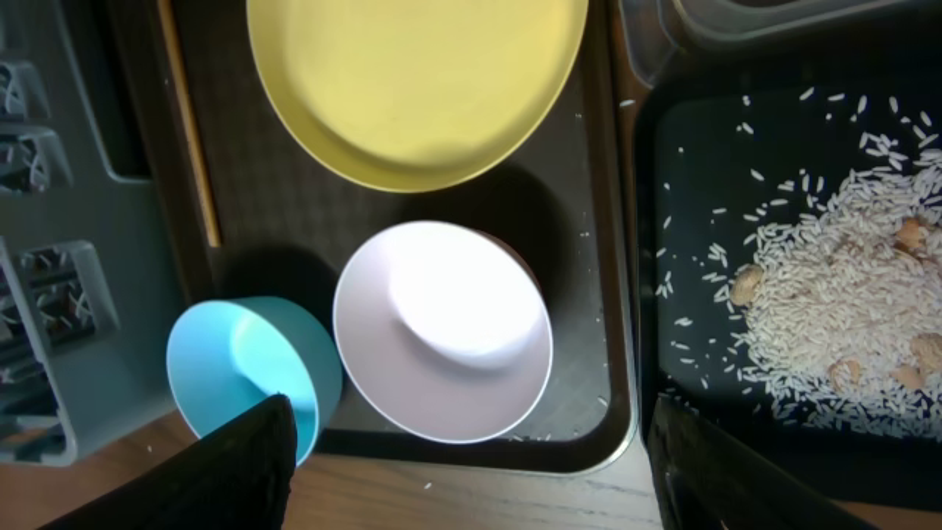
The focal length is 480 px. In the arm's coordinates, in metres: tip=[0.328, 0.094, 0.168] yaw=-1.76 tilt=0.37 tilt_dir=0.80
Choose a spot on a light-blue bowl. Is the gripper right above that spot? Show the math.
Light-blue bowl: at (250, 346)
Where the gripper would land: (570, 259)
Offset right in the picture: about -0.224 m
Offset up in the picture: about -0.083 m
Picture right, in the arm's axes = (cos(yaw), sin(yaw)) = (cos(-1.76), sin(-1.76)) = (-0.188, -0.982)
Picture up, in the arm's axes = (-sin(yaw), cos(yaw)) = (0.982, -0.188)
Move = offset right * picture right + offset up * picture up = -0.224 * (-0.188, -0.982) + (-0.083) * (0.982, -0.188) = (-0.039, 0.236) m
Target = tip + move = (0.328, 0.094) + (-0.039, 0.236) = (0.289, 0.330) m
Distance to move = sqrt((-0.039)^2 + 0.236^2) = 0.239 m
Lined up (within 0.02 m)? 0.239 >= 0.02, so no
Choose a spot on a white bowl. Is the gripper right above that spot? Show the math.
White bowl: at (443, 333)
Where the gripper would land: (570, 259)
Offset right in the picture: about -0.074 m
Offset up in the picture: about -0.052 m
Picture right, in the arm's axes = (cos(yaw), sin(yaw)) = (cos(-1.76), sin(-1.76)) = (-0.188, -0.982)
Picture up, in the arm's axes = (-sin(yaw), cos(yaw)) = (0.982, -0.188)
Move = offset right * picture right + offset up * picture up = -0.074 * (-0.188, -0.982) + (-0.052) * (0.982, -0.188) = (-0.037, 0.082) m
Target = tip + move = (0.328, 0.094) + (-0.037, 0.082) = (0.291, 0.176) m
Distance to move = sqrt((-0.037)^2 + 0.082^2) = 0.090 m
Lined up (within 0.02 m)? 0.090 >= 0.02, so no
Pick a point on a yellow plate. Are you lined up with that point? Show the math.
Yellow plate: at (414, 83)
Where the gripper would land: (570, 259)
Offset right in the picture: about -0.089 m
Offset up in the picture: about 0.093 m
Picture right, in the arm's axes = (cos(yaw), sin(yaw)) = (cos(-1.76), sin(-1.76)) = (-0.188, -0.982)
Picture up, in the arm's axes = (-sin(yaw), cos(yaw)) = (0.982, -0.188)
Move = offset right * picture right + offset up * picture up = -0.089 * (-0.188, -0.982) + 0.093 * (0.982, -0.188) = (0.108, 0.070) m
Target = tip + move = (0.328, 0.094) + (0.108, 0.070) = (0.436, 0.164) m
Distance to move = sqrt(0.108^2 + 0.070^2) = 0.129 m
Lined up (within 0.02 m)? 0.129 >= 0.02, so no
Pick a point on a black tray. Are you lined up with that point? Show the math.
Black tray: at (861, 468)
Where the gripper would land: (570, 259)
Offset right in the picture: about 0.146 m
Offset up in the picture: about -0.093 m
Picture right, in the arm's axes = (cos(yaw), sin(yaw)) = (cos(-1.76), sin(-1.76)) = (-0.188, -0.982)
Picture up, in the arm's axes = (-sin(yaw), cos(yaw)) = (0.982, -0.188)
Move = offset right * picture right + offset up * picture up = 0.146 * (-0.188, -0.982) + (-0.093) * (0.982, -0.188) = (-0.119, -0.126) m
Target = tip + move = (0.328, 0.094) + (-0.119, -0.126) = (0.209, -0.032) m
Distance to move = sqrt((-0.119)^2 + (-0.126)^2) = 0.173 m
Lined up (within 0.02 m)? 0.173 >= 0.02, so no
